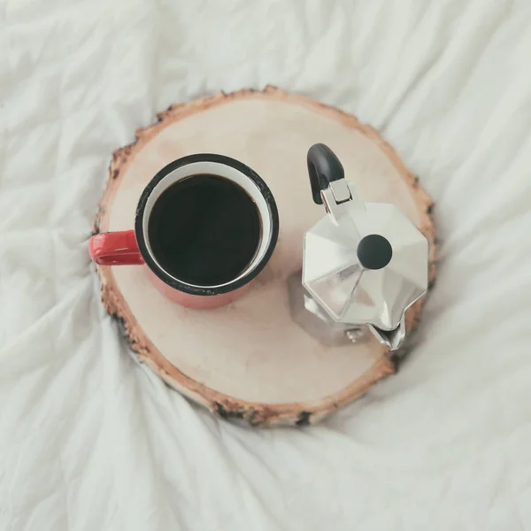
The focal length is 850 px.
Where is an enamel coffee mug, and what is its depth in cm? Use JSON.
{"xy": [197, 231], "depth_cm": 53.3}
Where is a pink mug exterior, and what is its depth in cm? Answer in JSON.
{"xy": [142, 249], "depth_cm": 49.4}
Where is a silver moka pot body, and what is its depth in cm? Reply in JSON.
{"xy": [356, 263], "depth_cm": 49.0}
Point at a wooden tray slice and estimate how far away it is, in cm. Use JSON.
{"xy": [256, 323], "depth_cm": 56.8}
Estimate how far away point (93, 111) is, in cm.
63.8
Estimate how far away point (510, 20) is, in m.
0.614
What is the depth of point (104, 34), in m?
0.640
